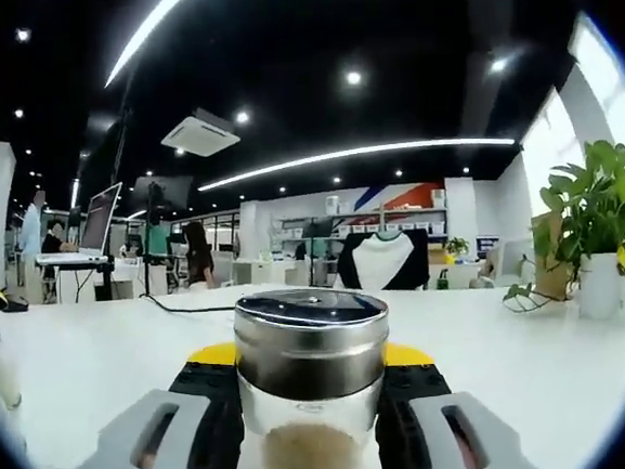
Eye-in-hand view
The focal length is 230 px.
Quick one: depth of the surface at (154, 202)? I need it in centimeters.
162.0
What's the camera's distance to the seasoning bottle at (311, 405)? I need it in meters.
0.059
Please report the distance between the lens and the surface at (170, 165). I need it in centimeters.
406.3
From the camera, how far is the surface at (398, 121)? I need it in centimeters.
313.8
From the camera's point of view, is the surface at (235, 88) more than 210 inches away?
no
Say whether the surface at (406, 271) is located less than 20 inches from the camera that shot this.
no
